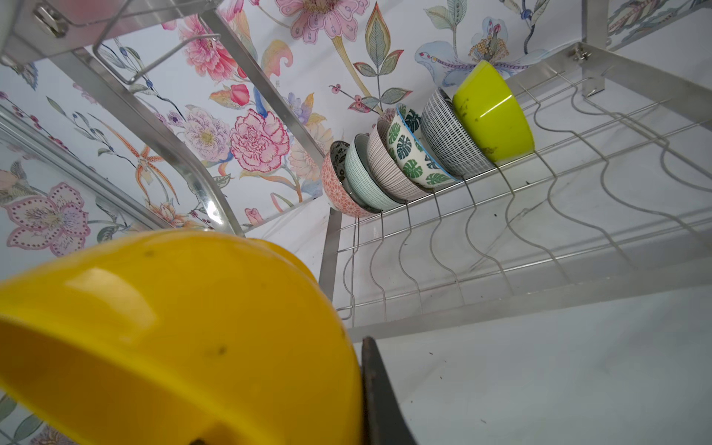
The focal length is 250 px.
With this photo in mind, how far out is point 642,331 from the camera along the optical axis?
0.179 m

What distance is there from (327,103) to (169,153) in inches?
14.15

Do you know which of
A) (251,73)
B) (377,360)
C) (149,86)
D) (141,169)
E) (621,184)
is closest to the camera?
(377,360)

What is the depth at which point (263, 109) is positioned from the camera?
521 mm

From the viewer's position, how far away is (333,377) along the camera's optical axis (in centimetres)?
6.2

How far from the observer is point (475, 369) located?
0.717 ft

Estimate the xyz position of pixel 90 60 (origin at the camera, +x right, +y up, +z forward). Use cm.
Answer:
(-17.2, 9.5, 16.6)

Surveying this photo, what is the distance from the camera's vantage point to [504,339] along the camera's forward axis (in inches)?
8.69

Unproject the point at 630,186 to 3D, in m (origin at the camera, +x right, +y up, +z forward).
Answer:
(0.274, 0.022, 0.240)

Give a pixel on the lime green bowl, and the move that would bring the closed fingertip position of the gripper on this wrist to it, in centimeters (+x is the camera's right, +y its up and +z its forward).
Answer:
(493, 111), offset (14.6, 14.3, 15.2)

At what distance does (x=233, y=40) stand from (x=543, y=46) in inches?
19.09

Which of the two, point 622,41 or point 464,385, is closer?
point 464,385

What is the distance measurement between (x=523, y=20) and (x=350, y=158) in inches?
14.18

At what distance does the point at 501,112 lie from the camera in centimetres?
24.3

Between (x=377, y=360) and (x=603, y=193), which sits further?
(x=603, y=193)

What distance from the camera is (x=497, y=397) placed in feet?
0.656

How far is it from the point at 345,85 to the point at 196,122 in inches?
13.40

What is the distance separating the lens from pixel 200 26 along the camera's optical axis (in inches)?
17.11
